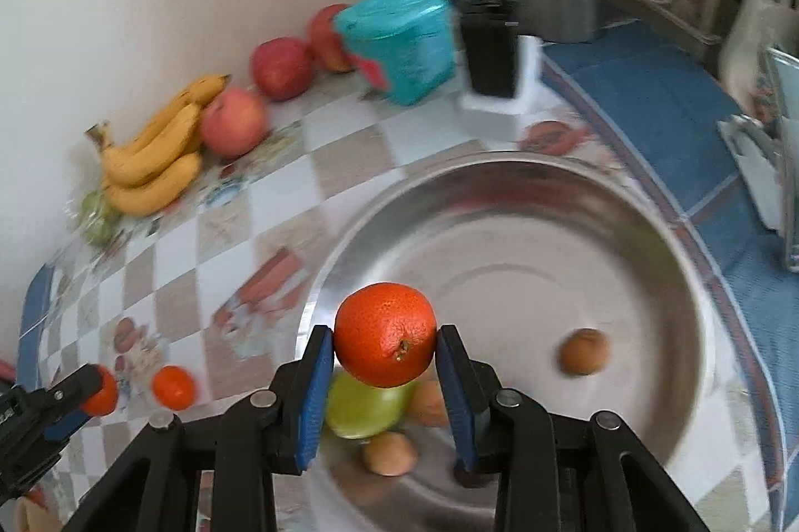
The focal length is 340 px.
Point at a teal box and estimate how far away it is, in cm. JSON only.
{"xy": [396, 34], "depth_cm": 22.0}
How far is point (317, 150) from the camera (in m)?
0.294
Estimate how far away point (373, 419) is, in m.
0.156
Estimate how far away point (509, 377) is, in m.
0.170
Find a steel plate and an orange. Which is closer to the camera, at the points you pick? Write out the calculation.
Steel plate: at (523, 250), depth ≈ 19.9 cm
Orange: at (383, 328), depth ≈ 11.1 cm
Comparison: 11.1 < 19.9
Closer: orange
